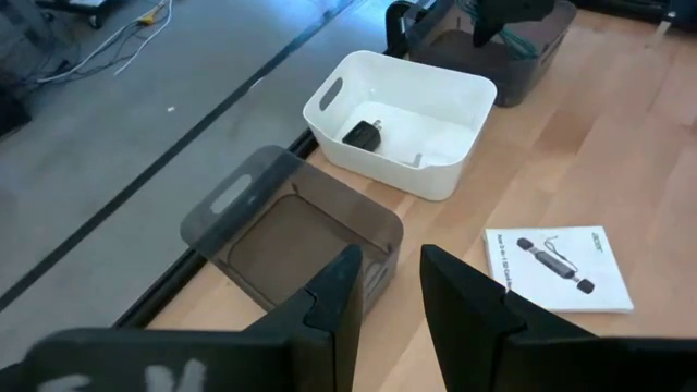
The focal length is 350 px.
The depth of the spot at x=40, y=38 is 2.4 m.
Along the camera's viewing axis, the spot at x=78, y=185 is 1.8 m out.
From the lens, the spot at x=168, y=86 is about 2.1 m away.
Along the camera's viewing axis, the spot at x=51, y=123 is 2.1 m out.
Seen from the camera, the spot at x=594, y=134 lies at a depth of 0.4 m.
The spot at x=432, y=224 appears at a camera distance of 0.4 m.
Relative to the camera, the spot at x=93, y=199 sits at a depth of 1.7 m.
